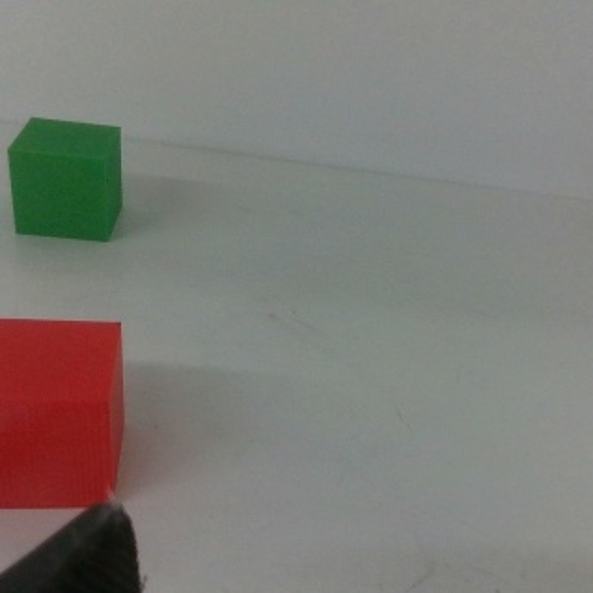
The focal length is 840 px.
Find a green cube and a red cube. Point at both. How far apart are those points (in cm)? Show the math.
Green cube: at (66, 178), depth ≈ 46.9 cm
Red cube: at (40, 411), depth ≈ 29.0 cm
Difference across the image ≈ 12.4 cm
Depth difference = 46.9 - 29.0 = 17.9 cm
Distance = √(difference across the image² + depth difference²) = √(12.4² + 17.9²) = 21.8 cm
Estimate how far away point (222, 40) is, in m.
0.591
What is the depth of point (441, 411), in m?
0.402
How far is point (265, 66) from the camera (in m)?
0.601
